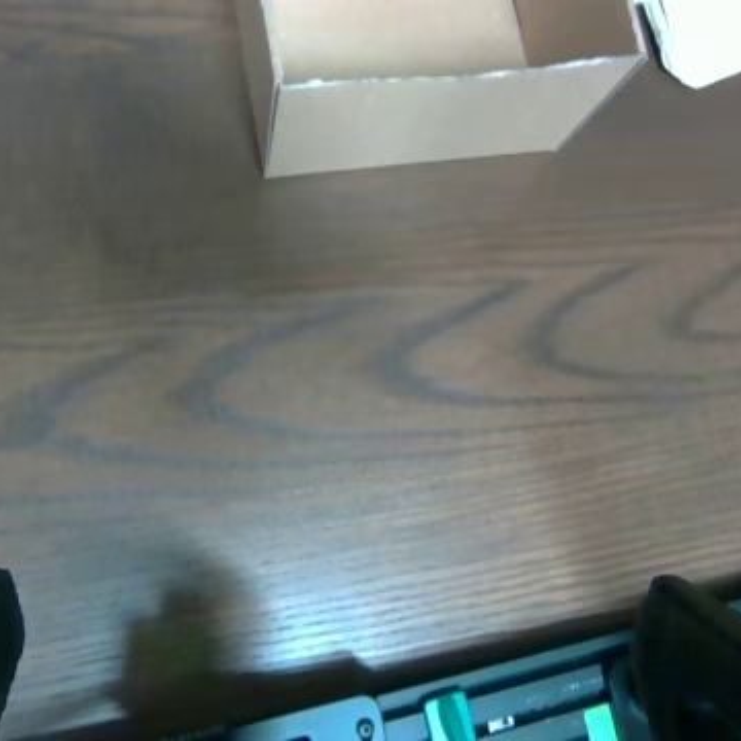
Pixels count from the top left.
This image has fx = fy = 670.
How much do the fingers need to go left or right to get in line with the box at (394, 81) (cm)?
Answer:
3.2 to the right
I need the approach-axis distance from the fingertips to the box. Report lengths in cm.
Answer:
26.6
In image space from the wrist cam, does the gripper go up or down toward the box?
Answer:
up
